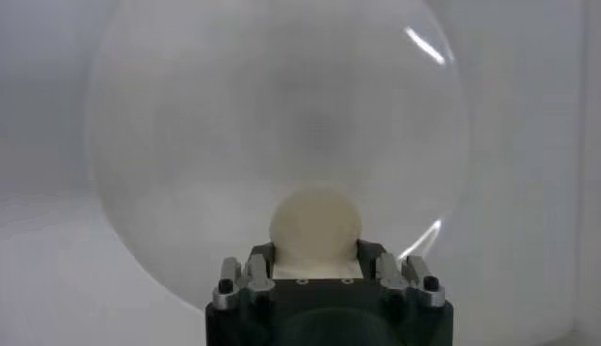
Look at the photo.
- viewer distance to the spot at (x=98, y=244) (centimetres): 24.6
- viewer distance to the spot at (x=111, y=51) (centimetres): 21.8
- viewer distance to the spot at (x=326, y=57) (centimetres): 26.9
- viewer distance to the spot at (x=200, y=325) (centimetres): 26.8
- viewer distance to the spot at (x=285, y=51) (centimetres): 26.0
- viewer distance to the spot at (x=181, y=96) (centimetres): 24.2
